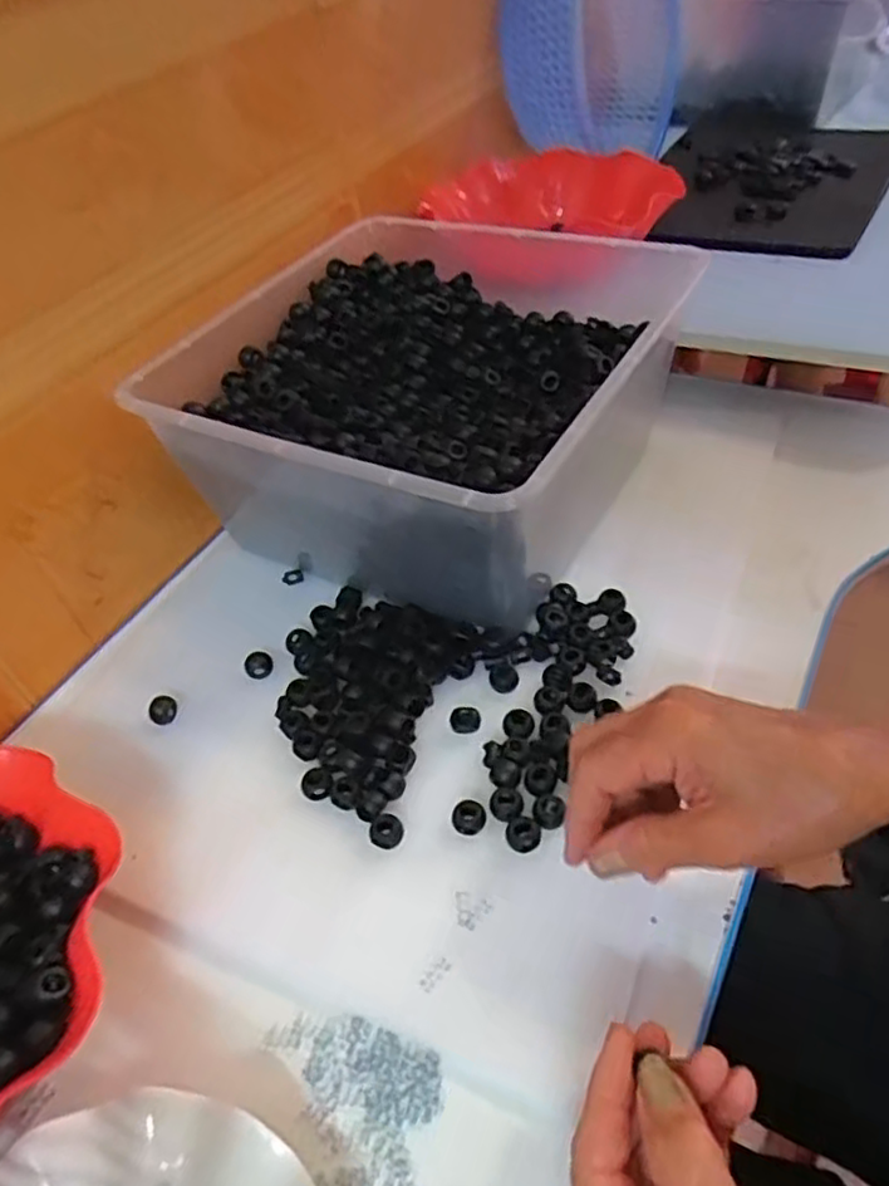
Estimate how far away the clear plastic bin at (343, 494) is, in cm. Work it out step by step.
Edge pixels: (116, 398), (663, 398)
Real span ≈ 39.9 cm
Span in the image = 663 - 116 = 547 px
Focal length ≈ 770 px
Depth = focal length * real span / span in the image = 770 * 39.9 / 547 = 56.2 cm
